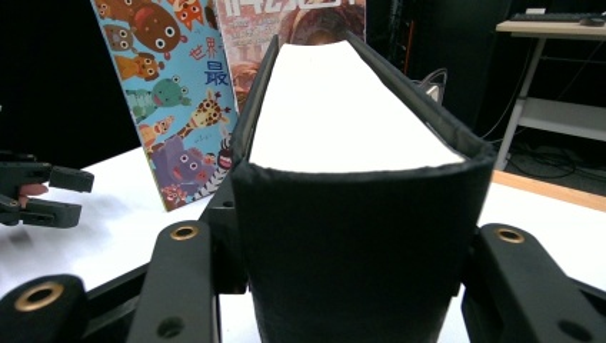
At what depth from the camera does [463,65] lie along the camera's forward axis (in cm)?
153.2

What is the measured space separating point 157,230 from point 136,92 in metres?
0.154

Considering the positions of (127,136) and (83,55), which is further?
(127,136)

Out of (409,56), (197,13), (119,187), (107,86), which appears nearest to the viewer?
(197,13)

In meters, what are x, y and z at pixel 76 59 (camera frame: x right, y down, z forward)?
(-0.691, -0.348, 0.944)

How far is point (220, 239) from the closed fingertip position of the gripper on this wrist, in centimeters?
4.5

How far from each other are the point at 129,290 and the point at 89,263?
30.6cm

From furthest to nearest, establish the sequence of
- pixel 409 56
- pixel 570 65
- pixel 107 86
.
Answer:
pixel 409 56 → pixel 570 65 → pixel 107 86

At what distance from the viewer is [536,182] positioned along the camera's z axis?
44.1 centimetres

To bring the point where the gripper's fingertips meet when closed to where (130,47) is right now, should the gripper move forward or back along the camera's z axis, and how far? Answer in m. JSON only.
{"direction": "forward", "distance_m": 0.189}

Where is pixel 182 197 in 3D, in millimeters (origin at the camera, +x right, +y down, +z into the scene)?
(-149, 32, 386)

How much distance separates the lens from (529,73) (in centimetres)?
144.8

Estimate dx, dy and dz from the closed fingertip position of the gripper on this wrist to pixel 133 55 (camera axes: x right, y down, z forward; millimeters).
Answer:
(-175, -124, 192)

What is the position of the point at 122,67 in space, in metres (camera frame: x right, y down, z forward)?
(-0.176, -0.103, 0.303)

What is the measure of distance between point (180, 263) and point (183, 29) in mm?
327

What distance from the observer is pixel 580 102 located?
1.479m

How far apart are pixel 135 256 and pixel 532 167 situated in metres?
2.006

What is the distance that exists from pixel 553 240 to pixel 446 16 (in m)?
1.651

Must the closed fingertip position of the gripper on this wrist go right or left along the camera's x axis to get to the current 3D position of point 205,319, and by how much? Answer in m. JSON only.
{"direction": "left", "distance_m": 0.025}

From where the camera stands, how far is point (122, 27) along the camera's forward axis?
0.958ft

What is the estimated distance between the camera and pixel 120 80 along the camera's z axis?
0.307 metres

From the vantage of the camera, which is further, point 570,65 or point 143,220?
point 570,65

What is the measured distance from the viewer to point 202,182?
0.395 m

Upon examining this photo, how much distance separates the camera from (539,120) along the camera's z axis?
5.036 feet

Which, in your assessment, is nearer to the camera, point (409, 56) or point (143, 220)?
point (143, 220)

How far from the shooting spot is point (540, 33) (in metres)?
1.114

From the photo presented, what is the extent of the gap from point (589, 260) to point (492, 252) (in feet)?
1.082
